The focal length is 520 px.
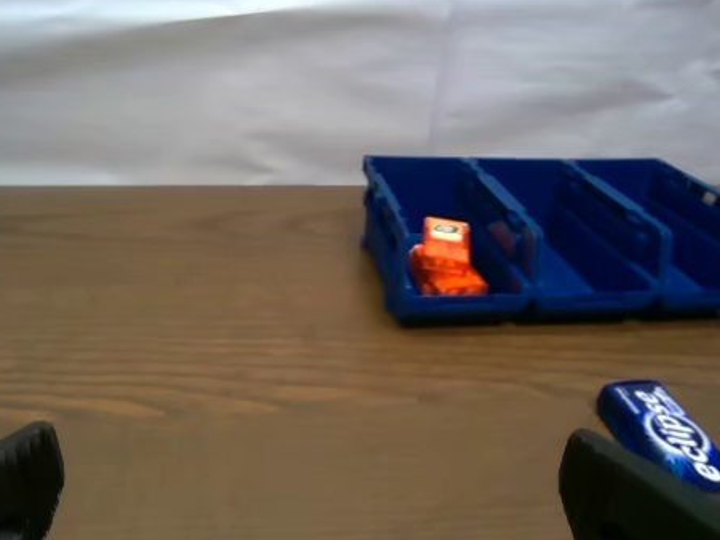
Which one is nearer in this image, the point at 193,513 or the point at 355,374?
the point at 193,513

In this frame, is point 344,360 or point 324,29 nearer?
point 344,360

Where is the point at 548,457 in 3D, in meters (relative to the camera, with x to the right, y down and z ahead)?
(0.107, 0.108, 0.312)

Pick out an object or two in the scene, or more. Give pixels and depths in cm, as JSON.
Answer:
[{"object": "blue pack", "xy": [674, 440], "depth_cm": 30.3}, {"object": "orange candies", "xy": [446, 254], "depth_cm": 41.2}]

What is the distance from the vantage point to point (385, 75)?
561 millimetres

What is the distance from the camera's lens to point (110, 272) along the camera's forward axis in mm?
419

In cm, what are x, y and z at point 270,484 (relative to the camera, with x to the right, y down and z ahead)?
(-4.8, 11.4, 27.1)

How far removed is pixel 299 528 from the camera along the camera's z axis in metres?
0.253

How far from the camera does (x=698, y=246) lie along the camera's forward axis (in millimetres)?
477

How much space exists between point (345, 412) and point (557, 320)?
0.204 meters

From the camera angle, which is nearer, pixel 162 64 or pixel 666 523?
pixel 666 523

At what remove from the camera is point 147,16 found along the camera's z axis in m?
0.495

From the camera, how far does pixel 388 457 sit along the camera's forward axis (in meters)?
0.296

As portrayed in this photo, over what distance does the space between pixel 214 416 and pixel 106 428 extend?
0.063m

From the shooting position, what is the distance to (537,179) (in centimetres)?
51.7

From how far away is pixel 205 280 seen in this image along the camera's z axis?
16.74 inches

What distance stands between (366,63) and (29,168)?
1.285 feet

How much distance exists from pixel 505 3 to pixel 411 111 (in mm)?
138
